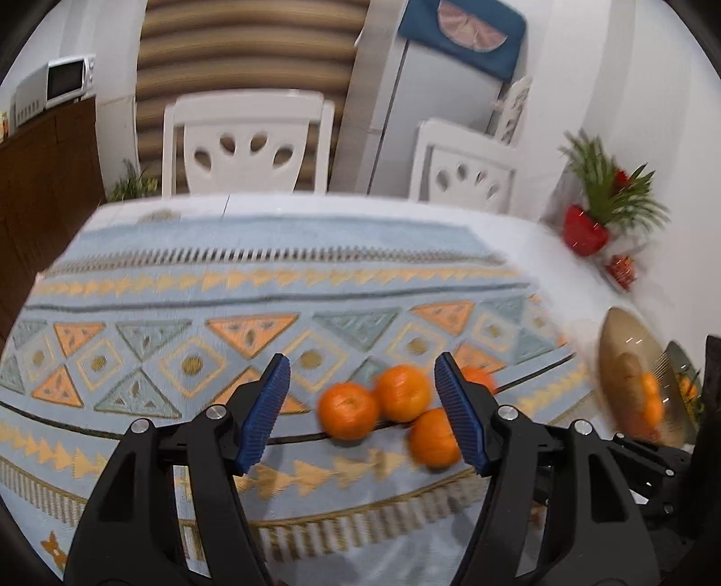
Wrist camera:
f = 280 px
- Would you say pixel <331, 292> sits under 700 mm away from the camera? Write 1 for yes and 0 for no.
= 1
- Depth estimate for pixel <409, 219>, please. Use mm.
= 461
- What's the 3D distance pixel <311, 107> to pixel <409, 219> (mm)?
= 313
